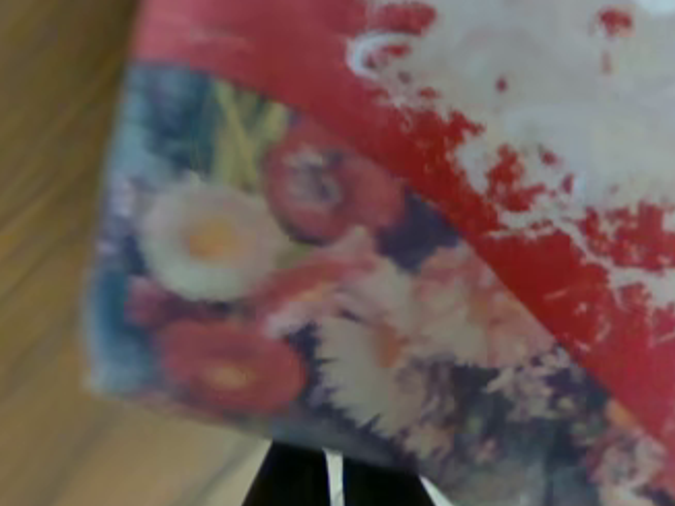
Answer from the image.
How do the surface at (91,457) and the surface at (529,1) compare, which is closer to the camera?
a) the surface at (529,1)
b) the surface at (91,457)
a

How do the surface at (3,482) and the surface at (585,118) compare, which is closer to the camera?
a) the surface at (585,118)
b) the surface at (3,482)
a

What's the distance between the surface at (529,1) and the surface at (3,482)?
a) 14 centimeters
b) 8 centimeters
a

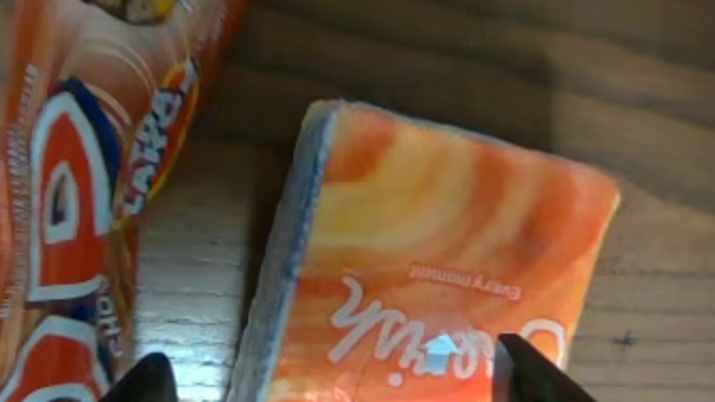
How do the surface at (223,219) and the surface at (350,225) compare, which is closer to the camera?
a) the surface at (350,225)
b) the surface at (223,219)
a

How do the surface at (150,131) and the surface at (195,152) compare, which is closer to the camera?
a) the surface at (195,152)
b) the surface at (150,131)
b

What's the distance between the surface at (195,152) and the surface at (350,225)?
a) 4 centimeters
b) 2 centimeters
a

